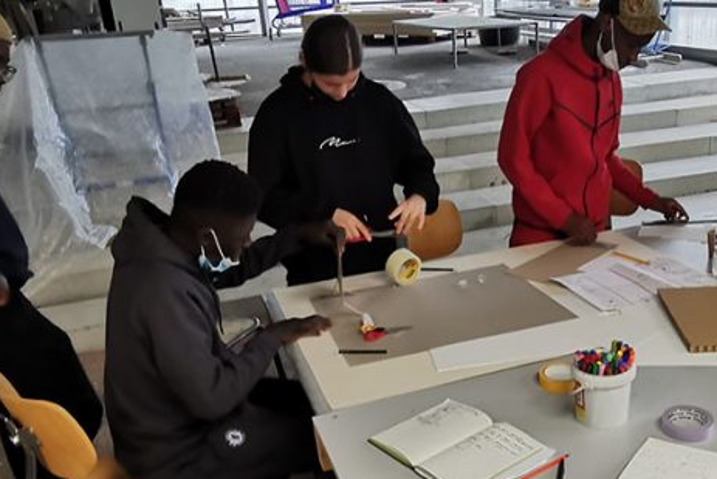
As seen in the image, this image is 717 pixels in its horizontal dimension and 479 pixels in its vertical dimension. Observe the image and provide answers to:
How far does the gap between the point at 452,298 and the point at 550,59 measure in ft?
2.87

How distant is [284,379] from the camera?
92.4 inches

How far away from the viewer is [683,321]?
1720 mm

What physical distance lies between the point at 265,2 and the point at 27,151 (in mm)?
10091

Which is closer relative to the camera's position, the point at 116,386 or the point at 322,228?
the point at 116,386

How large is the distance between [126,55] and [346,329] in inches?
119

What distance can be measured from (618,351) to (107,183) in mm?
3635

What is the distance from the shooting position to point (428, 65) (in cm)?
867

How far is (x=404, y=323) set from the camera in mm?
1922

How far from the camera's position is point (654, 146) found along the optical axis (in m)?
5.82

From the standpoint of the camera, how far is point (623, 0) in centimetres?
220

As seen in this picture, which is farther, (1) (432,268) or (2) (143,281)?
(1) (432,268)

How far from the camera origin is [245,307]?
13.5ft

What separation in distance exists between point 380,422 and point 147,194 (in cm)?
332

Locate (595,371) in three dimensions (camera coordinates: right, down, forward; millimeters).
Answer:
(439, 243, 1366)

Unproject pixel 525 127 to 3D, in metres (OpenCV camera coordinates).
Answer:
(0.53, -0.34, 2.42)

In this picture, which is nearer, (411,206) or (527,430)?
(527,430)

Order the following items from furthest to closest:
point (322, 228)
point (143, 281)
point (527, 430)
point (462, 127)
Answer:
1. point (462, 127)
2. point (322, 228)
3. point (143, 281)
4. point (527, 430)

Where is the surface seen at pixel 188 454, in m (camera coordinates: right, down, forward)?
(-0.40, 0.51, 1.86)

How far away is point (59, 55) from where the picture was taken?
172 inches

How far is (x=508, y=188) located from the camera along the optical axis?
17.5 ft

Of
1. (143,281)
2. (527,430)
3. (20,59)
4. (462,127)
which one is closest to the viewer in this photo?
(527,430)

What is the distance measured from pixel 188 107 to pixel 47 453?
2985 millimetres
